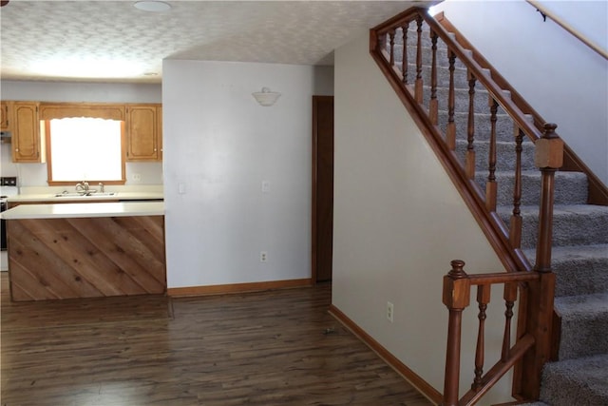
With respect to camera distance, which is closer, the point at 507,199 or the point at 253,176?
the point at 507,199

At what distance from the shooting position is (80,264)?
4863 mm

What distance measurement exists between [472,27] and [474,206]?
8.01 ft

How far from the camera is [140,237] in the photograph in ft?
16.4

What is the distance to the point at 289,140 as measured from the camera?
17.1 feet

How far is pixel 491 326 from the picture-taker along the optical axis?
7.89 feet

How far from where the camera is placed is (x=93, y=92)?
6.65 metres

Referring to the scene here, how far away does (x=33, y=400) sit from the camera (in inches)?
114

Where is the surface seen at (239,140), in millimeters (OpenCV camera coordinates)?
(-659, -644, 5055)

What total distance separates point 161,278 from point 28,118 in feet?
10.1

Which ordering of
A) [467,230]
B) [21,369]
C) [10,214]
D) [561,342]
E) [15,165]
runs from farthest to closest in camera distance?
[15,165], [10,214], [21,369], [467,230], [561,342]

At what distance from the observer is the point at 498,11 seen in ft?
13.3

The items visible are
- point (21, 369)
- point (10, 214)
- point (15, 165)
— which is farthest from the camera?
point (15, 165)

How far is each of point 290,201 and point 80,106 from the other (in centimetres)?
336

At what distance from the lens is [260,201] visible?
204 inches

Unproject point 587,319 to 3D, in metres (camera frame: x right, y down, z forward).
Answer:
(1.30, 0.54, 2.26)

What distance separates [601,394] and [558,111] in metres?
2.18

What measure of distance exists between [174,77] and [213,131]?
0.64 m

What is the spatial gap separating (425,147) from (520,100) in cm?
134

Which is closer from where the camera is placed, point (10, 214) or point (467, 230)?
point (467, 230)

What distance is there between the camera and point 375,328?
366cm

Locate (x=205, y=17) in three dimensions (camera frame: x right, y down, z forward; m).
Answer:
(-0.67, -1.26, 3.34)

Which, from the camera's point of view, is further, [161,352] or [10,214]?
[10,214]
